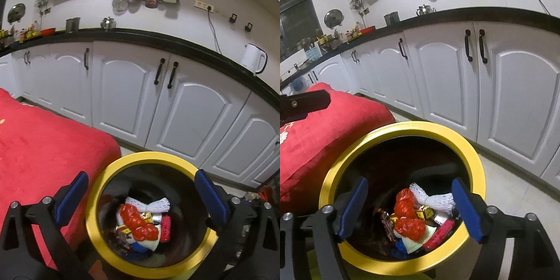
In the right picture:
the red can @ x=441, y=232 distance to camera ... 289 mm
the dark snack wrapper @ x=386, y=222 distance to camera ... 338 mm
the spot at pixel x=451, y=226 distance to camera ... 303 mm
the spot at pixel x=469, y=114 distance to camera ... 676 mm
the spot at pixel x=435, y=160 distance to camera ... 307 mm
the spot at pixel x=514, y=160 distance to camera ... 601 mm
